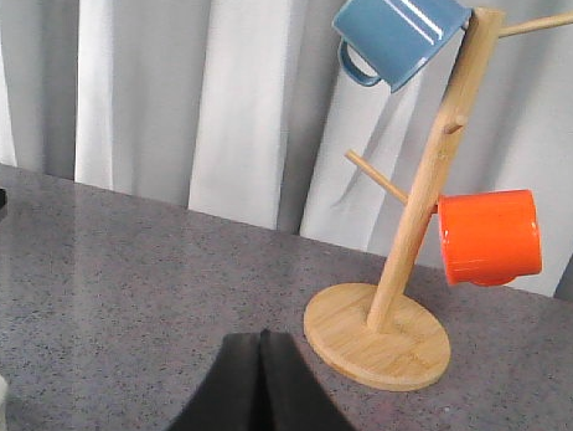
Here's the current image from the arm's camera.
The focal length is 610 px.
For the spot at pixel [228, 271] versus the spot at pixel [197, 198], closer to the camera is the spot at pixel [228, 271].
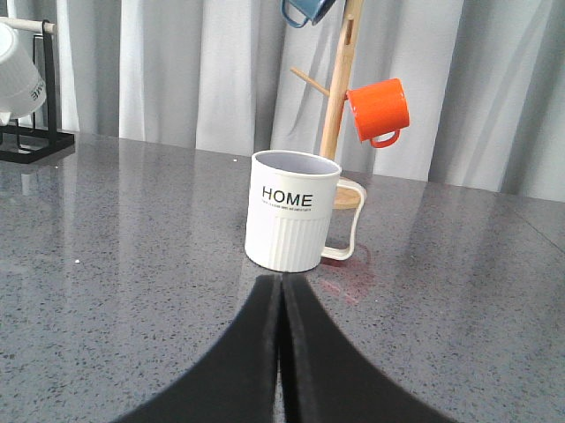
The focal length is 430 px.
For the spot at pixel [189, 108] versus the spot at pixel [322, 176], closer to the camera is the spot at pixel [322, 176].
